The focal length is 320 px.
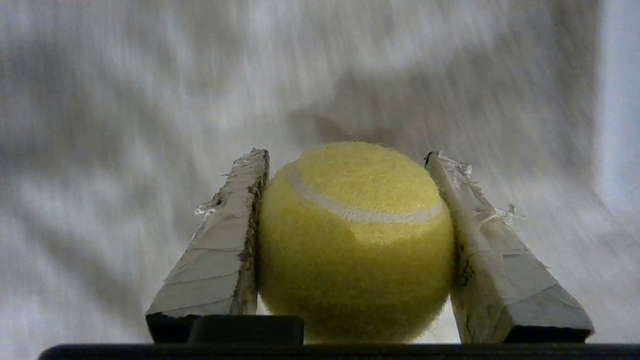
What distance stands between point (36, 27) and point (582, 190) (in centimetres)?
26.7

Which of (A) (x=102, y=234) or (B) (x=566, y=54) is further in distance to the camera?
(A) (x=102, y=234)

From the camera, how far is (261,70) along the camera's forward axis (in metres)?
0.129

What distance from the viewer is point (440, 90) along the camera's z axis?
0.458 feet

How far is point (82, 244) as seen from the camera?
0.185 meters

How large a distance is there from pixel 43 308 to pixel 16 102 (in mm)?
165

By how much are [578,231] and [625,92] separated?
101mm

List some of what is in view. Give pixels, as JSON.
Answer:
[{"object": "tennis ball", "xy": [355, 240]}]

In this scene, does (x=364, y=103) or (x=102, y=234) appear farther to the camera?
(x=102, y=234)

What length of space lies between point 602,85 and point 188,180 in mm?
196

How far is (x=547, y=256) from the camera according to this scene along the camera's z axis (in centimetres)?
22.2

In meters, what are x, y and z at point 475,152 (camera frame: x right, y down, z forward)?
(0.077, -0.015, 0.162)

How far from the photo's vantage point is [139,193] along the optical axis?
6.46 inches

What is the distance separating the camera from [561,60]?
0.440 feet

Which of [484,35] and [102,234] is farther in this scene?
[102,234]

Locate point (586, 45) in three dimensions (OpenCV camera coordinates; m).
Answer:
(0.108, -0.056, 0.130)

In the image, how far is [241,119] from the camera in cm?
14.2

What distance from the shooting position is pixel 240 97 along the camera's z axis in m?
0.135
